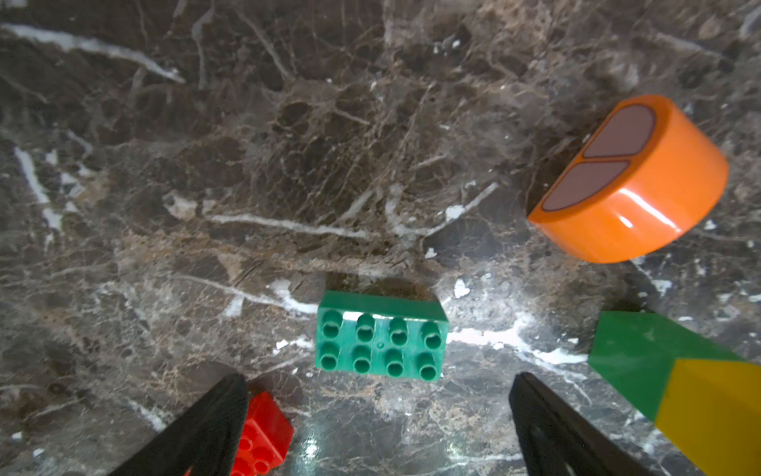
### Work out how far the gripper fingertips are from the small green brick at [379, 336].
3.5 cm

